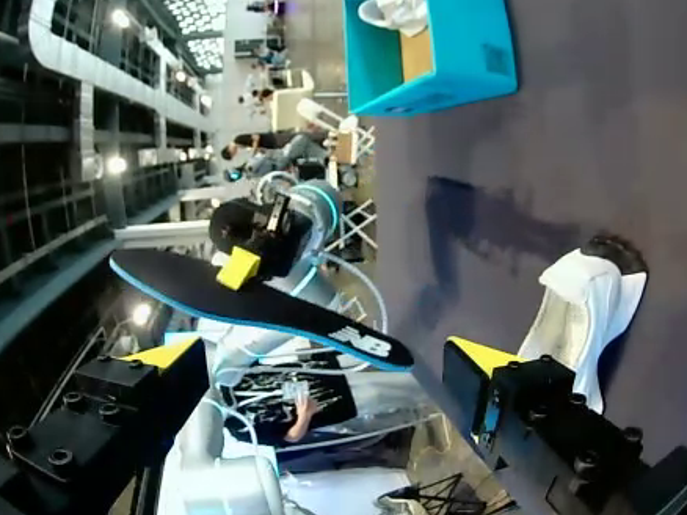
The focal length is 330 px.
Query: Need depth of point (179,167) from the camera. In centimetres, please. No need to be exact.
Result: Roughly 695 cm.
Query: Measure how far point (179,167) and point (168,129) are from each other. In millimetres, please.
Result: Around 996 mm.
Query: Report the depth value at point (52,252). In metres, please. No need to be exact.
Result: 3.83 m or so.
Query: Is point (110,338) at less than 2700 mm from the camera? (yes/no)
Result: no
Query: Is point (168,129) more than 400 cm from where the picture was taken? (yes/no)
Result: yes
